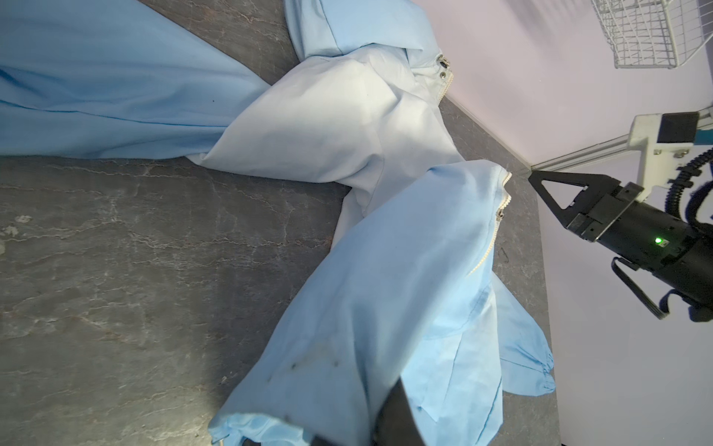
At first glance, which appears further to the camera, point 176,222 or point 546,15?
point 546,15

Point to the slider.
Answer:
(500, 214)

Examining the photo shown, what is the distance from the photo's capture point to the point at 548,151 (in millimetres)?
756

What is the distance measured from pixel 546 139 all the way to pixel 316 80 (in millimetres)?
723

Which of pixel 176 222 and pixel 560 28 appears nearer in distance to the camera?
pixel 176 222

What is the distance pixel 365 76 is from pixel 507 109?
49.3 centimetres

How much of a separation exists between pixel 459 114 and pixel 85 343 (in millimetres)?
676

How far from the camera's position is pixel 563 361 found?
64.3 centimetres

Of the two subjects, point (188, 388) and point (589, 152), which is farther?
point (589, 152)

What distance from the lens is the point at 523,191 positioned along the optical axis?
0.731m

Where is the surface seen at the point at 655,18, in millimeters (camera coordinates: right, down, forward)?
(319, -205, 271)

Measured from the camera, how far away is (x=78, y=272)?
19.5 cm

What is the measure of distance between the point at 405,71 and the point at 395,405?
41.1cm

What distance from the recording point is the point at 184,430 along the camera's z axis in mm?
215

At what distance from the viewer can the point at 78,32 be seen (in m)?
0.192

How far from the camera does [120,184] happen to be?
0.218m

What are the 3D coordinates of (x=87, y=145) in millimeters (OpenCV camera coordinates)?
(-214, -54, 194)

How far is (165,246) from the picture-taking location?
229 millimetres
